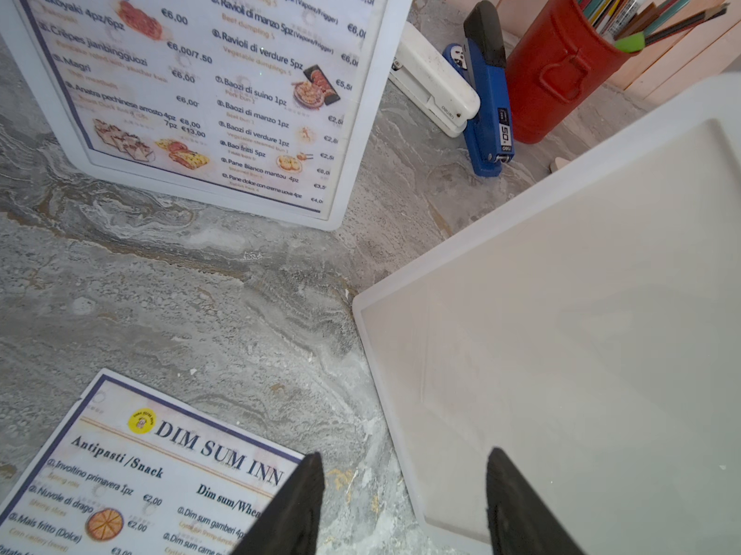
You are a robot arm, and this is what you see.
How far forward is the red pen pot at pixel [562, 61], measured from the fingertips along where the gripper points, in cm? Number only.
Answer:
27.3
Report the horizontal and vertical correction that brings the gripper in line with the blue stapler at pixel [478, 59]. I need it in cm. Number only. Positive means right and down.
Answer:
7.4, -13.5
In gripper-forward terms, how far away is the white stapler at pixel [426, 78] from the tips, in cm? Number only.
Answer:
28.0
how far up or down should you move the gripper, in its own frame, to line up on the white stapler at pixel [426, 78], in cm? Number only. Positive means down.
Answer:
-11.8
